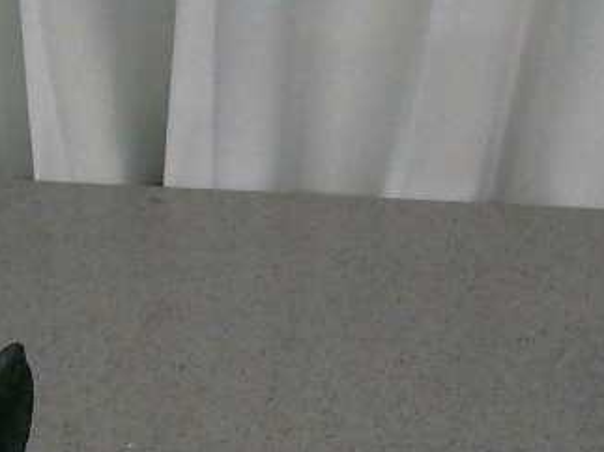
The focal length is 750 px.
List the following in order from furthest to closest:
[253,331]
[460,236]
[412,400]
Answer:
[460,236] → [253,331] → [412,400]

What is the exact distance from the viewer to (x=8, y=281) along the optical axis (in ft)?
1.836

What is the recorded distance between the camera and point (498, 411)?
1.542 ft

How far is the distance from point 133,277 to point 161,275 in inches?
0.85

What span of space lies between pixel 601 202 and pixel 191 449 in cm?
45.5

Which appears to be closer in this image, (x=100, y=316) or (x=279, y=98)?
(x=100, y=316)

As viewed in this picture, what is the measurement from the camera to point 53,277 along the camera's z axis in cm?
56.5

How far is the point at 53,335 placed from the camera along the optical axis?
507 mm

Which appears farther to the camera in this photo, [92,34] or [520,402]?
[92,34]

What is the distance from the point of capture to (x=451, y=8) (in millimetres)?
587

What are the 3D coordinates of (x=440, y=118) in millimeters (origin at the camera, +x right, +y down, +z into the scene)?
(118, -92, 644)

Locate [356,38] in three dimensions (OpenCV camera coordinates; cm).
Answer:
(4.5, -15.6, 62.0)

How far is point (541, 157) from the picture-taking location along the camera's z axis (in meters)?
0.674

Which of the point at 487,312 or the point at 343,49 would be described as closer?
the point at 487,312

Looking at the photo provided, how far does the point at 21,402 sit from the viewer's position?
0.311ft

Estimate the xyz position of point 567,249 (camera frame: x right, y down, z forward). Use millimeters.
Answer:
(222, 19, 636)

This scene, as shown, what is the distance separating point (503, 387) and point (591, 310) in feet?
0.400

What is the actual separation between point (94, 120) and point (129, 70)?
57 millimetres

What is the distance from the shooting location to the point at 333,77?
25.16 inches

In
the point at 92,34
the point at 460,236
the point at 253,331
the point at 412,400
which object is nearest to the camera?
the point at 412,400

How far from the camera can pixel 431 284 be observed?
583 mm

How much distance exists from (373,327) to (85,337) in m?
0.201

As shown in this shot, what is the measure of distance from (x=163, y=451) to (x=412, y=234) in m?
0.304
